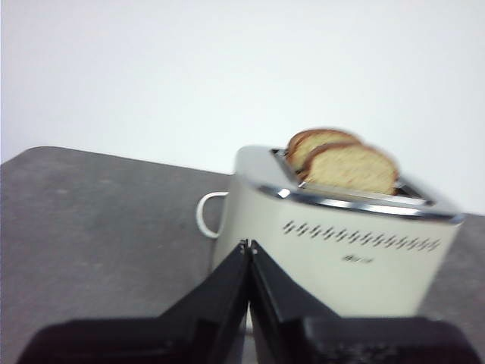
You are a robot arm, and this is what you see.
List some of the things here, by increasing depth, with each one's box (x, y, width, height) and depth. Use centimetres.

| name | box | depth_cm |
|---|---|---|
| cream toaster | [197, 146, 267, 171] | 34.6 |
| bread slice | [299, 143, 100, 51] | 35.0 |
| bread slice | [286, 129, 74, 42] | 40.8 |
| white mug | [196, 191, 33, 48] | 59.8 |

